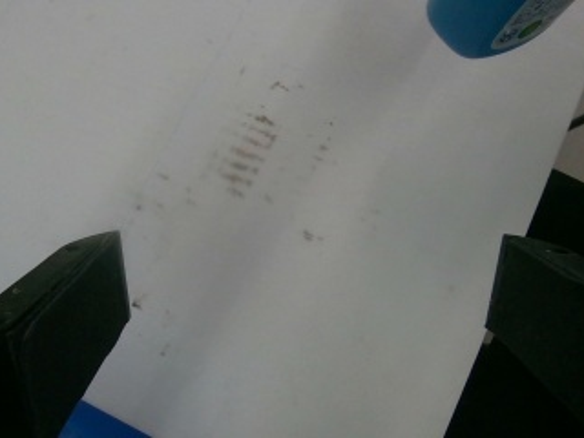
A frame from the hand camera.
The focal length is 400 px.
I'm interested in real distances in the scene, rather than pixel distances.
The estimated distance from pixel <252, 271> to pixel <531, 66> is 12.1 inches.
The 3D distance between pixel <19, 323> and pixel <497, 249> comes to 13.8 inches.
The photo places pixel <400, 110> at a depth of 13.7 inches.
